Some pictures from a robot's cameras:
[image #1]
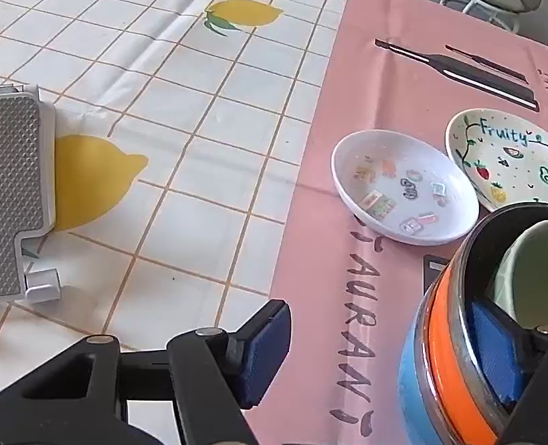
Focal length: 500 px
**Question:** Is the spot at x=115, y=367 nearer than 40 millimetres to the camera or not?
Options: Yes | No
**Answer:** No

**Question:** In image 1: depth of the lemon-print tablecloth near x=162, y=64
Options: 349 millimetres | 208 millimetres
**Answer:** 349 millimetres

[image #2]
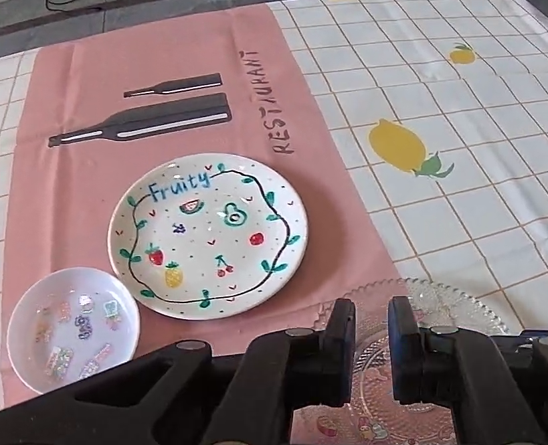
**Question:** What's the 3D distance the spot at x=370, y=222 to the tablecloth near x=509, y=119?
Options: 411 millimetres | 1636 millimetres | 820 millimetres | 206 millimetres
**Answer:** 206 millimetres

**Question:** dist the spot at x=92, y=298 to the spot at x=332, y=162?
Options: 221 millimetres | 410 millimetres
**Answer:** 221 millimetres

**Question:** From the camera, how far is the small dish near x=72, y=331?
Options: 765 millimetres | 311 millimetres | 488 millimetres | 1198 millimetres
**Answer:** 311 millimetres

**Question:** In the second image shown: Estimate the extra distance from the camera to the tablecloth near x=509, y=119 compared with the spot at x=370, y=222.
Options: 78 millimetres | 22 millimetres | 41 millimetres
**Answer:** 78 millimetres

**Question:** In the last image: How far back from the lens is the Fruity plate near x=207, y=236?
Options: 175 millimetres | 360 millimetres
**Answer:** 360 millimetres

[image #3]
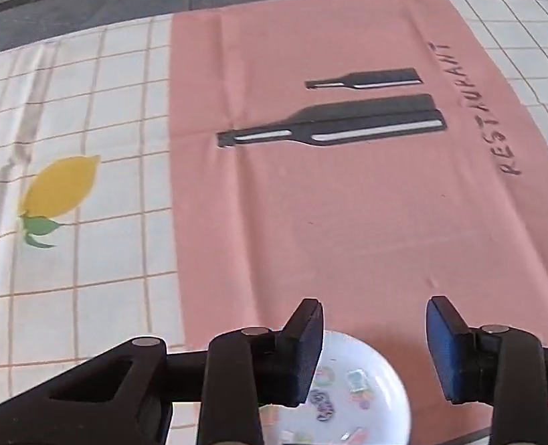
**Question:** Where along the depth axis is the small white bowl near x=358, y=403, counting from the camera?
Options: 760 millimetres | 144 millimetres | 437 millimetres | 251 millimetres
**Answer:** 251 millimetres

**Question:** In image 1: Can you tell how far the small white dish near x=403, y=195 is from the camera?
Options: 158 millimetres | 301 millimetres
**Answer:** 301 millimetres

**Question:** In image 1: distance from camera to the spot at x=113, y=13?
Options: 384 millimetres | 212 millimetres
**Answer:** 384 millimetres

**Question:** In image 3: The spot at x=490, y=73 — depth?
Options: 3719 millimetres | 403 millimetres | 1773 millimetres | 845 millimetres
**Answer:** 403 millimetres

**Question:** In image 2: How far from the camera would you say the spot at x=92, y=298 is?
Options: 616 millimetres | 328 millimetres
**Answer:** 328 millimetres

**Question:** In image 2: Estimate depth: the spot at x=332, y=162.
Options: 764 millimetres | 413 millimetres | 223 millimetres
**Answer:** 413 millimetres

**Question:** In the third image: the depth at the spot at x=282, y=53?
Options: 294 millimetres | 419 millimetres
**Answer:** 419 millimetres

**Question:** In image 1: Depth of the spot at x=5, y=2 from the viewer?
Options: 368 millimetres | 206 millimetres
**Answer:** 368 millimetres

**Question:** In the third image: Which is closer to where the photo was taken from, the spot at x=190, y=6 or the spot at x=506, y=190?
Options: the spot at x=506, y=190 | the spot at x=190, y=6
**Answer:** the spot at x=506, y=190

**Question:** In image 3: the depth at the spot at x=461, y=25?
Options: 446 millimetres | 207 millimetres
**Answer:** 446 millimetres

